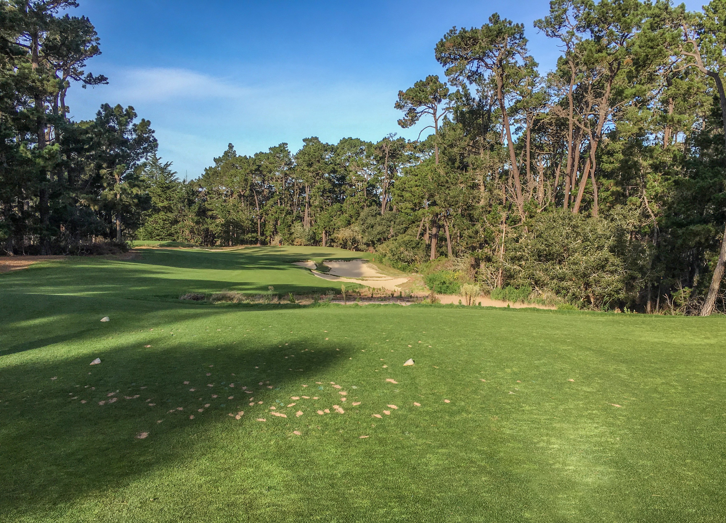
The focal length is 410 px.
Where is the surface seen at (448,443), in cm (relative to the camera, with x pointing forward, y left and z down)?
(372, -79, 167)

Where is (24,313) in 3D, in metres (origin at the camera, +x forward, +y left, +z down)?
(8.51, 7.11, 1.10)

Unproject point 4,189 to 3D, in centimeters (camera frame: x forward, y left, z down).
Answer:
(1977, 1747, -353)

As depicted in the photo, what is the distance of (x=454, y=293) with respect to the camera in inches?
858

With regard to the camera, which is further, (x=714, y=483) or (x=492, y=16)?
(x=492, y=16)

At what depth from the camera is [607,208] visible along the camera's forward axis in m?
24.0

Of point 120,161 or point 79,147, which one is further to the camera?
point 120,161

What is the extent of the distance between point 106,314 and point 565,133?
29603 millimetres

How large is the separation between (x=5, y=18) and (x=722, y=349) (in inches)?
1019

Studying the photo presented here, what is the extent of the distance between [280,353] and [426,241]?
36341mm

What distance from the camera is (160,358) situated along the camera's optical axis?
6.18m

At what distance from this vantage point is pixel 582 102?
24297 millimetres

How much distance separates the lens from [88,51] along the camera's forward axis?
32.2 metres

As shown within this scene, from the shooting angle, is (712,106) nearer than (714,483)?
No

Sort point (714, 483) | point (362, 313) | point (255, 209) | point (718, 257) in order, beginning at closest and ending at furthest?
1. point (714, 483)
2. point (362, 313)
3. point (718, 257)
4. point (255, 209)

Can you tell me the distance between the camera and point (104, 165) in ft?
105

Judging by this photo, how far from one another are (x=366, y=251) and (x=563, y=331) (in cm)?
4952

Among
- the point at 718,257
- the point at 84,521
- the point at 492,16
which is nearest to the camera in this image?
the point at 84,521

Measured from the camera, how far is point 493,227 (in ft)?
72.4

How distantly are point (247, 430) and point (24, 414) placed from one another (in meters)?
2.39

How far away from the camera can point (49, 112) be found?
3003 cm

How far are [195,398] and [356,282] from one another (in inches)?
857

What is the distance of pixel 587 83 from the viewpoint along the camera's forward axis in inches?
922
